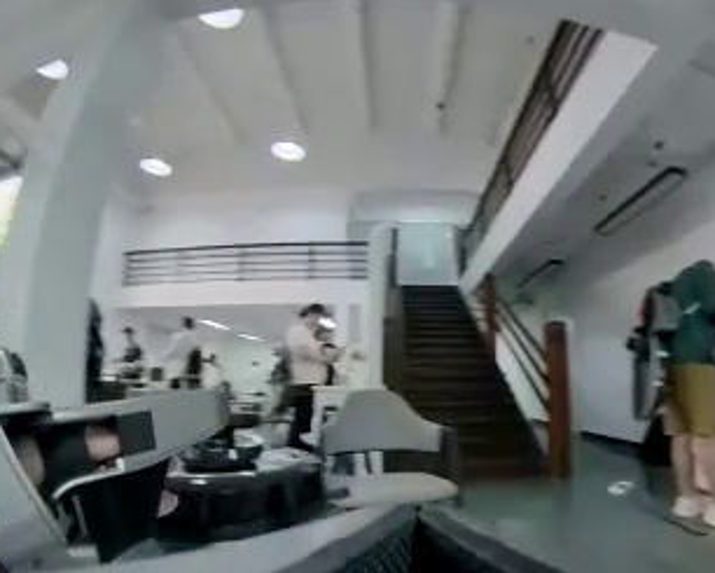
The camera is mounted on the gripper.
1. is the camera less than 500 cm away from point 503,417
Yes
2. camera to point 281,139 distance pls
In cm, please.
Approx. 727.2 cm
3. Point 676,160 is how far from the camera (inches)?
Approx. 84.0 in
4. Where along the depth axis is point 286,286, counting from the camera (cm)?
Approx. 647.1 cm
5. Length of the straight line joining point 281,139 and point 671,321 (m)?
Approx. 7.421 m
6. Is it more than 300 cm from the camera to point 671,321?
No
